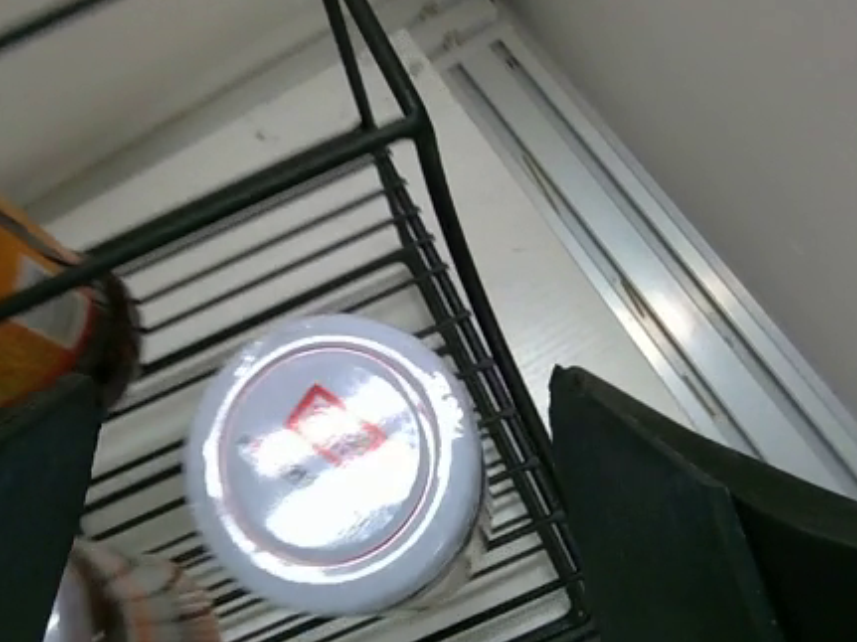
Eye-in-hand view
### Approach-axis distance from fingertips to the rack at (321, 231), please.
Approximately 9.1 in.

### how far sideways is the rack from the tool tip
0.4 in to the left to line up with the rack.

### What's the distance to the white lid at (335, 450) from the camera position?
Its depth is about 6.3 in.

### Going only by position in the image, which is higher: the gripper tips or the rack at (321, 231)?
In the image, the rack at (321, 231) appears higher than the gripper tips.

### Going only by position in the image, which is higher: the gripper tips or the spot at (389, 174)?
In the image, the spot at (389, 174) appears higher than the gripper tips.

